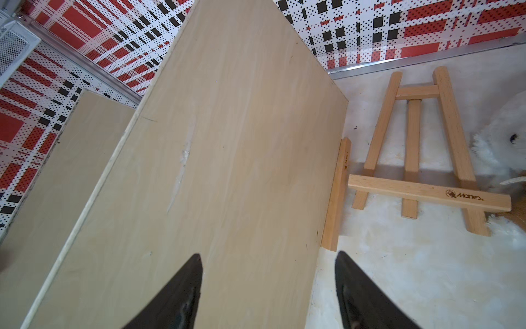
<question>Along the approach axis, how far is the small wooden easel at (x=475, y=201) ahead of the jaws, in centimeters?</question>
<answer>14.0</answer>
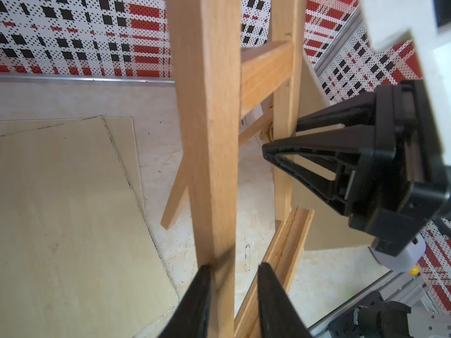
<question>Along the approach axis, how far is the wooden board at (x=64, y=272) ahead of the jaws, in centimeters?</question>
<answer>15.9</answer>
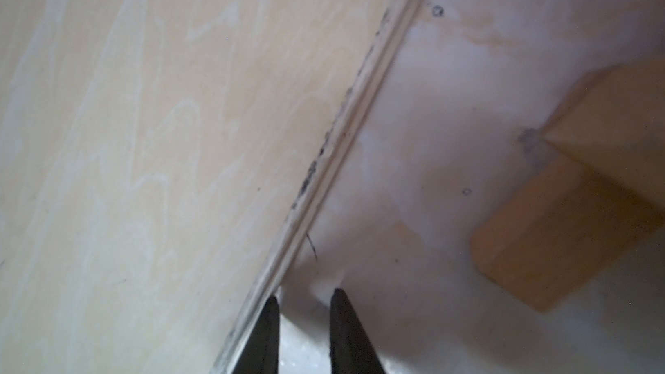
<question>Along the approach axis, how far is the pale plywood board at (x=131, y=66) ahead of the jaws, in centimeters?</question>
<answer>4.0</answer>
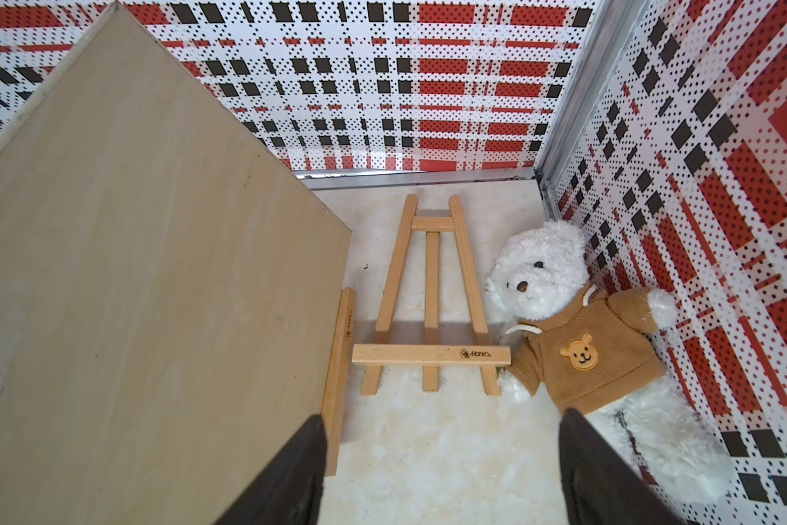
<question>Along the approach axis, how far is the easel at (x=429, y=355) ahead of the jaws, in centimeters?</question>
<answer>24.8</answer>
